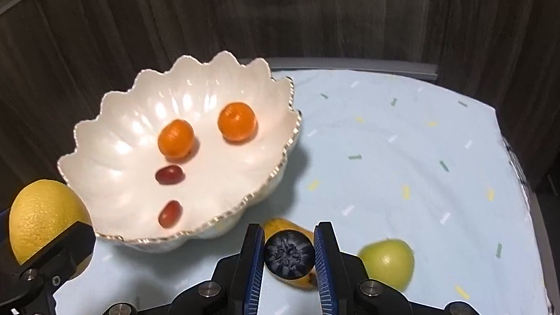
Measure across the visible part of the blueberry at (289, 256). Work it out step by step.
Physical size ≈ 1.9 cm
Edge pixels: (289, 229), (289, 279)
Size in pixels = 279 − 229 = 50 px
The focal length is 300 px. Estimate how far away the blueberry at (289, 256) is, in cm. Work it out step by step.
Depth = focal length × physical size / size in pixels = 300 × 1.9 / 50 = 11.4 cm
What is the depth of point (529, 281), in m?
0.18
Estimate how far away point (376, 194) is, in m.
0.29
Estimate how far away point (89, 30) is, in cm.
58.0
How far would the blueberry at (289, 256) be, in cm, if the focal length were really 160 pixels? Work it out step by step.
Depth = focal length × physical size / size in pixels = 160 × 1.9 / 50 = 6.1 cm
